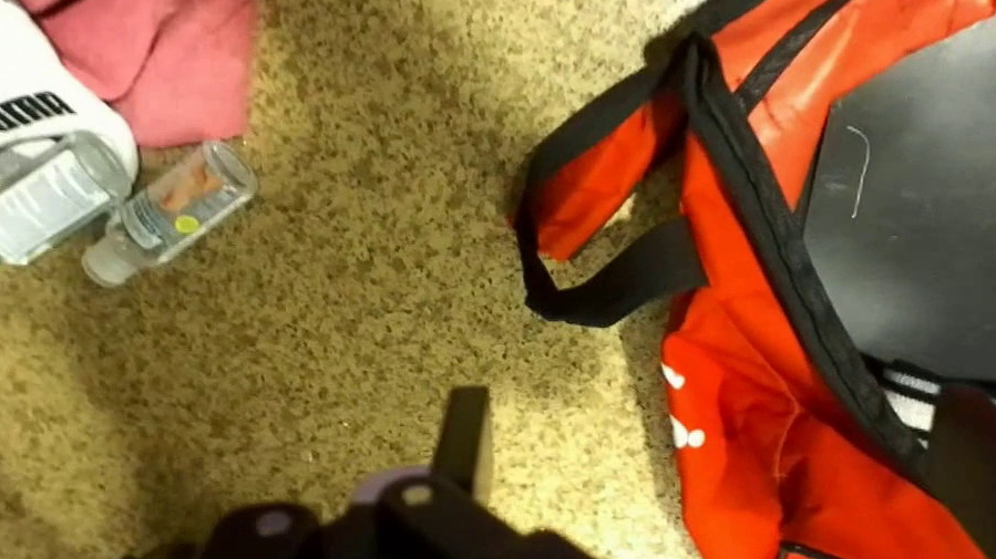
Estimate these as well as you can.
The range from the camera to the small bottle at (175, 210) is 15.9 inches.
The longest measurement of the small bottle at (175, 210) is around 3.9 inches.
